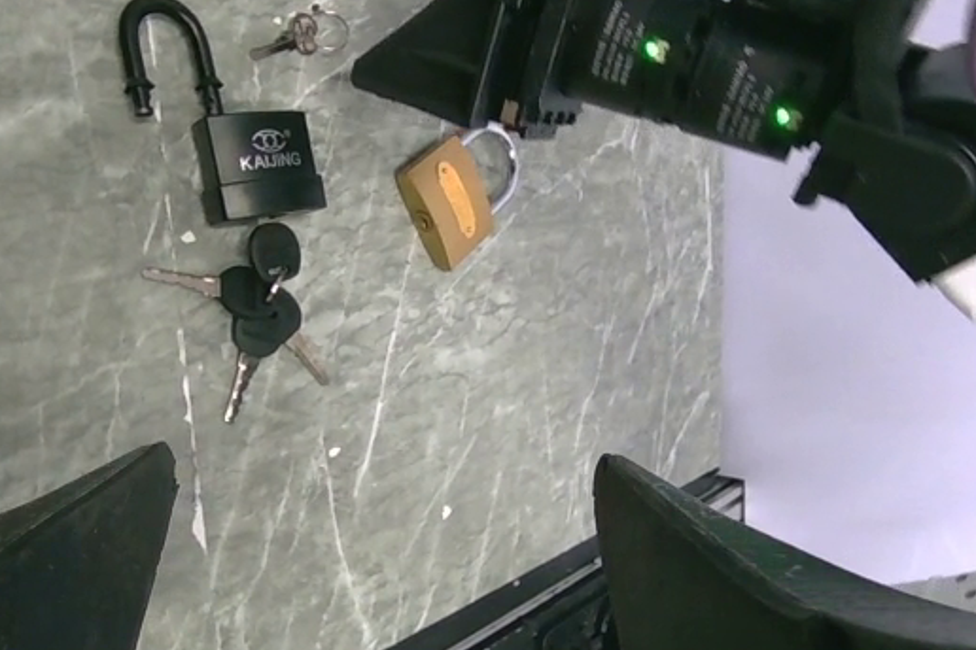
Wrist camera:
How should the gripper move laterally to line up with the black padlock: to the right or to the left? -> left
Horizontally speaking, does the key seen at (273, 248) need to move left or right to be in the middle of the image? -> right
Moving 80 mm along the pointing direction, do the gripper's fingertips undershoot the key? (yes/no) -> yes
